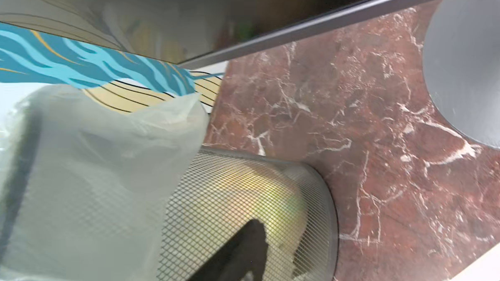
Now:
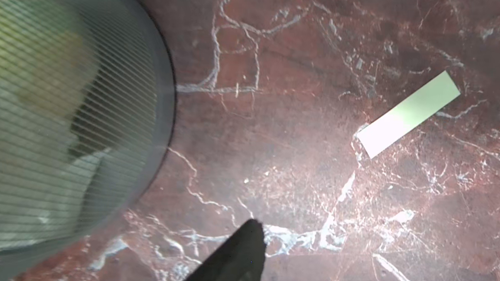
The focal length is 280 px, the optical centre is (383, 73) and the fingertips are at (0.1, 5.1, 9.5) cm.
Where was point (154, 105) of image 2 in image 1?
[328, 246]
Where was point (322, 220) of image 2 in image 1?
out of view
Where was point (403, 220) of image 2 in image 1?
out of view
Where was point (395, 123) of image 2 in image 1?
out of view
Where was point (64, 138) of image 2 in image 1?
[291, 265]
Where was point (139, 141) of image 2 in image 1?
[321, 269]
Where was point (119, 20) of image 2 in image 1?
[316, 193]
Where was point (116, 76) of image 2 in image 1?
[313, 227]
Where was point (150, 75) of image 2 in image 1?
[327, 226]
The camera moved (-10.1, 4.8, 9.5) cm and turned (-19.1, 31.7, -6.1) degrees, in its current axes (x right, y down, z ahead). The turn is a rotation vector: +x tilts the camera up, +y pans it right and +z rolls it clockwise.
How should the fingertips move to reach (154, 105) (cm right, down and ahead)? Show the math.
Same point in image 1: (328, 246)
Lens distortion: small, but non-square pixels can throw off triangulation
Depth by eye ≈ 18.9 cm
Right of the camera ≈ -15.5 cm
Down from the camera ≈ 2.0 cm
From the fingertips = (right, down, depth) - fingertips = (-15.5, 2.0, 18.9) - (0.1, 5.1, 9.5) = (-15.6, -3.1, 9.4) cm
Between the fingers? no
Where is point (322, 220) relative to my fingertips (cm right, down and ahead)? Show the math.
Same point in image 1: out of view, so can't triangulate
Depth by eye ≈ 19.9 cm
Right of the camera ≈ -4.3 cm
Down from the camera ≈ 9.8 cm
From the fingertips = (right, down, depth) - fingertips = (-4.3, 9.8, 19.9) - (0.1, 5.1, 9.5) = (-4.4, 4.7, 10.4) cm
Between the fingers? no
